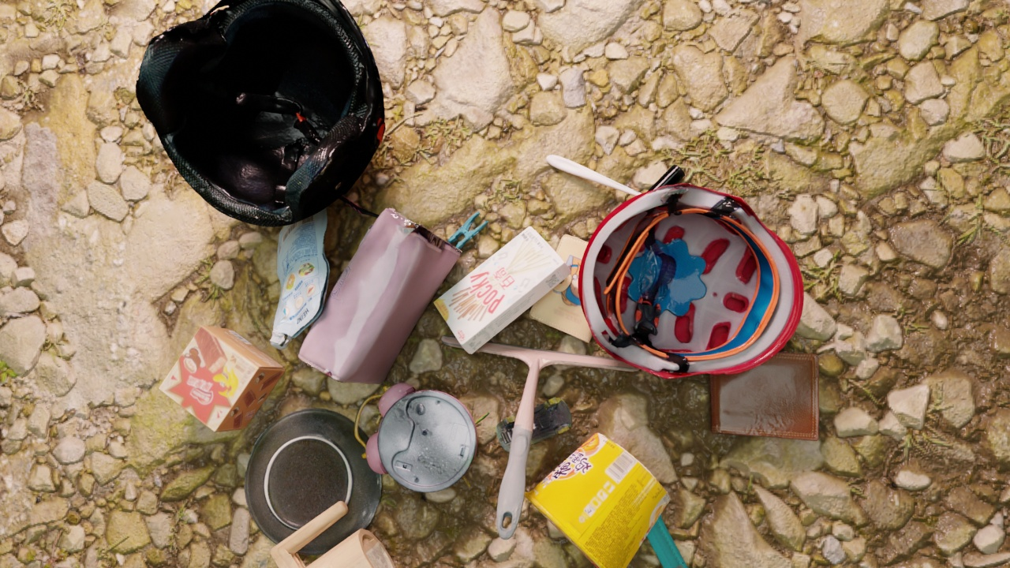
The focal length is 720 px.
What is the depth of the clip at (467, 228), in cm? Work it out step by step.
Opposite edges: (447, 242), (479, 211)
Actual size ≈ 5.6 cm
Size in the image = √((479 − 447)² + (242 − 211)²) = 45 px
Depth = focal length × actual size ÷ size in the image = 720 × 5.6 ÷ 45 = 89.6 cm
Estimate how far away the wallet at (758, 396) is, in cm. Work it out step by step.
Opposite edges: (710, 396), (818, 396)
Actual size ≈ 12.6 cm
Size in the image = 818 − 710 = 108 px
Depth = focal length × actual size ÷ size in the image = 720 × 12.6 ÷ 108 = 84.0 cm
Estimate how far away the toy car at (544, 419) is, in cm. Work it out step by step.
Opposite edges: (497, 439), (570, 410)
Actual size ≈ 9.3 cm
Size in the image = √((570 − 497)² + (439 − 410)²) = 79 px
Depth = focal length × actual size ÷ size in the image = 720 × 9.3 ÷ 79 = 84.8 cm
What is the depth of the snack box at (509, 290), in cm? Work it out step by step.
Opposite edges: (450, 330), (552, 247)
Actual size ≈ 15.9 cm
Size in the image = √((552 − 450)² + (330 − 247)²) = 132 px
Depth = focal length × actual size ÷ size in the image = 720 × 15.9 ÷ 132 = 86.7 cm
